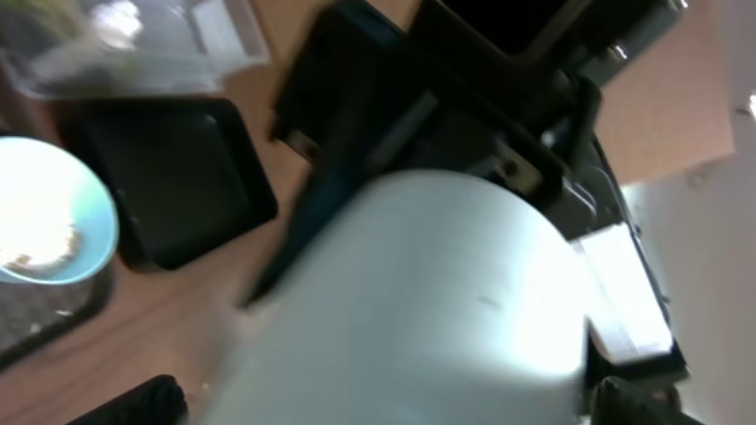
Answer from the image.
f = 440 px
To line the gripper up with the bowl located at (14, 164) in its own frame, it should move 12 in left and 1 in down.
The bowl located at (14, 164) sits 16 in from the gripper's fingertips.
